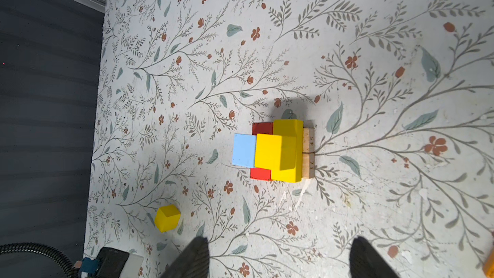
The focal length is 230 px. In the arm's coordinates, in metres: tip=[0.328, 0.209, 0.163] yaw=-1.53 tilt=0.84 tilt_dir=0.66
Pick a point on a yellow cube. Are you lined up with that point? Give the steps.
Yellow cube: at (285, 126)
Where the gripper would land, going straight down: (363, 200)
Gap right in the picture ≈ -0.067 m
Gap up in the picture ≈ 0.069 m
Picture right, in the arm's axes = (cos(yaw), sin(yaw)) = (cos(-1.53), sin(-1.53)) = (0.041, -0.999)
Picture up, in the arm's axes = (-sin(yaw), cos(yaw)) = (0.999, 0.041)
Move = gap right × picture right + gap up × picture up = -0.067 × (0.041, -0.999) + 0.069 × (0.999, 0.041) = (0.066, 0.070) m
New position = tip + move = (0.328, 0.209) + (0.066, 0.070) = (0.394, 0.279) m
Length of the move = √(0.066² + 0.070²) = 0.096 m
Lined up (within 0.02 m)? 0.096 ≥ 0.02, so no
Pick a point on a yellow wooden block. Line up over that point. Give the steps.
Yellow wooden block: at (167, 217)
Where the gripper would land, going straight down: (363, 200)
Gap right in the picture ≈ -0.280 m
Gap up in the picture ≈ -0.041 m
Picture right, in the arm's axes = (cos(yaw), sin(yaw)) = (cos(-1.53), sin(-1.53)) = (0.041, -0.999)
Picture up, in the arm's axes = (-sin(yaw), cos(yaw)) = (0.999, 0.041)
Move = gap right × picture right + gap up × picture up = -0.280 × (0.041, -0.999) + (-0.041) × (0.999, 0.041) = (-0.052, 0.278) m
New position = tip + move = (0.328, 0.209) + (-0.052, 0.278) = (0.276, 0.487) m
Length of the move = √((-0.052)² + 0.278²) = 0.283 m
Lined up before moving (within 0.02 m)? 0.283 ≥ 0.02, so no
